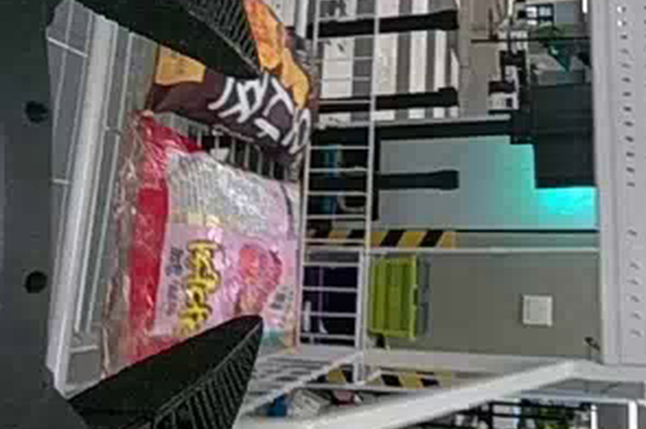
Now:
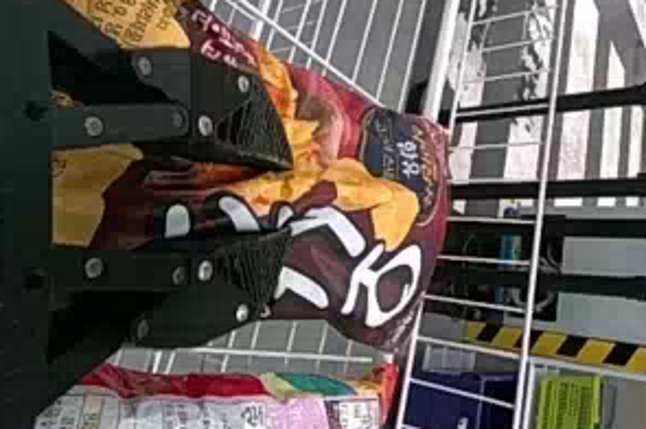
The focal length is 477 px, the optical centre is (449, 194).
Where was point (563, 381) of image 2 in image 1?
[388, 263]
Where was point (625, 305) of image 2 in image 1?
[431, 195]
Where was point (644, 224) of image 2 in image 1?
[442, 126]
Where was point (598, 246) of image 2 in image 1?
[410, 152]
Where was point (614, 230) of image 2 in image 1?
[420, 133]
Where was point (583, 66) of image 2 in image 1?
out of view
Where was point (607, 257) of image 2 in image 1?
[417, 161]
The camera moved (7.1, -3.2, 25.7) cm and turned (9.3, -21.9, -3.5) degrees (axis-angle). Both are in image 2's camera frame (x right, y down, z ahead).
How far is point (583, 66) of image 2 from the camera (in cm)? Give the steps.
Match in image 1: out of view, so can't triangulate
Depth ≈ 360.2 cm
